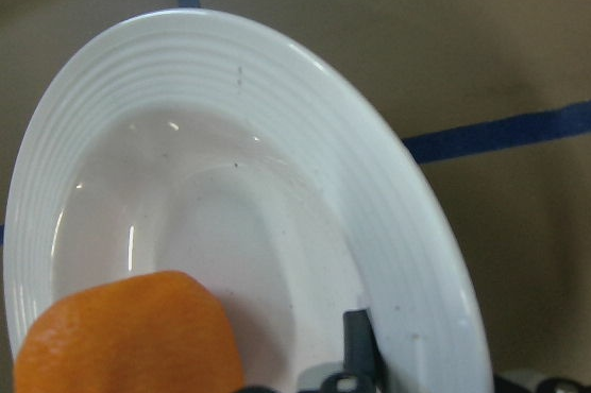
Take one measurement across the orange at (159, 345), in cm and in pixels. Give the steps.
Real span ≈ 6.7 cm
Opposite edges: (22, 345), (235, 345)
Apparent span = 235 - 22 = 213 px
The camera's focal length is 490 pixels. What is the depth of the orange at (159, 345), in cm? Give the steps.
Depth = focal length · real span / apparent span = 490 · 6.7 / 213 = 15.4 cm
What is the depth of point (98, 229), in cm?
20.1
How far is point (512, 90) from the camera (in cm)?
15.8
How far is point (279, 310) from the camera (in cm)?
18.8
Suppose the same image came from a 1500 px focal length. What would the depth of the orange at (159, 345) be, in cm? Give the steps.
Depth = focal length · real span / apparent span = 1500 · 6.7 / 213 = 47.2 cm
